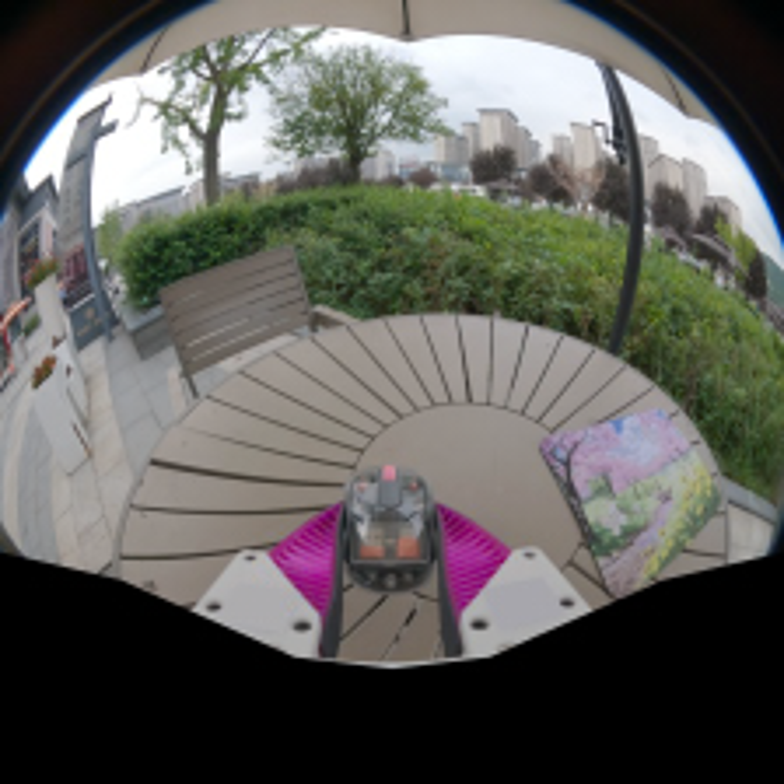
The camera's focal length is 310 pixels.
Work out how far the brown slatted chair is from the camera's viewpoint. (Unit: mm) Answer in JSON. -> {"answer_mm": 849}
